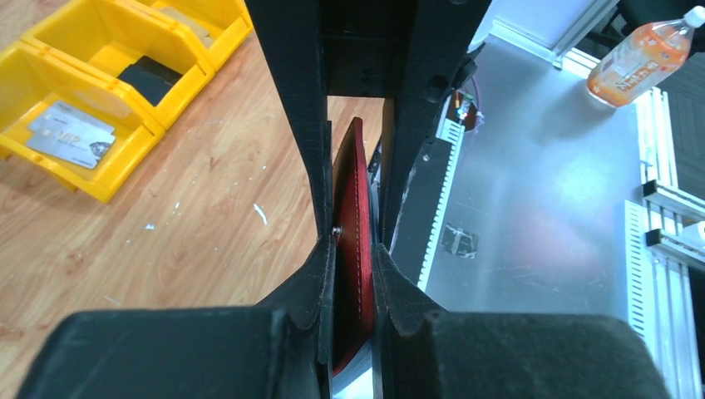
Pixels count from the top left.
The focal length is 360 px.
Question: For the spot at 125,91 and the spot at 474,214, which is farther from the camera? Answer in a sentence.
Answer: The spot at 474,214 sits farther back.

Question: Who's closer to the camera, the spot at 532,39 or the spot at 502,200? Tell me briefly.
Answer: The spot at 502,200.

Question: Quick one: depth of the spot at 655,201, in inches? No need to be exact. Answer in a sentence.
Answer: The spot at 655,201 sits about 27 in away.

